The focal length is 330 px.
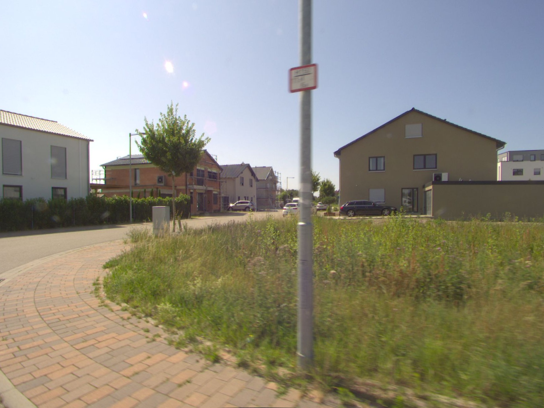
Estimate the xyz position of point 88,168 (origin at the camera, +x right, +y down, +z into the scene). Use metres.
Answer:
(-13.61, -2.51, 24.24)

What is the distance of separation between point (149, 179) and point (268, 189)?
31.4m

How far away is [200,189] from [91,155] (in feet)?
57.9

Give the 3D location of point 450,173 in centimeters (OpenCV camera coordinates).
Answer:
(1555, -257, 2992)

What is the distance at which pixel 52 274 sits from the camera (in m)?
7.55

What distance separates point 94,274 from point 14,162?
17562mm

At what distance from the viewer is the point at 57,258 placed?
9899mm

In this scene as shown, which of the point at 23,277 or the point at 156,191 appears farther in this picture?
the point at 156,191

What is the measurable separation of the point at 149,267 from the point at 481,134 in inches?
1220

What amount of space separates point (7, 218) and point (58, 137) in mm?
7321

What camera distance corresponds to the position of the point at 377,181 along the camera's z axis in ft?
104

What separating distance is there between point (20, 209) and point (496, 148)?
34.8m

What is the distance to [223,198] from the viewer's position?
4781 centimetres

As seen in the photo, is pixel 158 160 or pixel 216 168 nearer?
pixel 158 160

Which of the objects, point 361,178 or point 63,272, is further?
point 361,178

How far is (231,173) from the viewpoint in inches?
2112

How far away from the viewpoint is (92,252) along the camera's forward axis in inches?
434

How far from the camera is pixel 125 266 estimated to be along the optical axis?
23.0 ft

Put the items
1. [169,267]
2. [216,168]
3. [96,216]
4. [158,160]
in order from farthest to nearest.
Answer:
[216,168] → [96,216] → [158,160] → [169,267]

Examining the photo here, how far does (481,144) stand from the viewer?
2922 centimetres

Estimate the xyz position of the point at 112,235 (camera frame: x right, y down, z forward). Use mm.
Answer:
(-8065, 1509, 16472)

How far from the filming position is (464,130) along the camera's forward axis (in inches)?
1172

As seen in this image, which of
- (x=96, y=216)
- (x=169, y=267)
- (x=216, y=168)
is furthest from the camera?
(x=216, y=168)
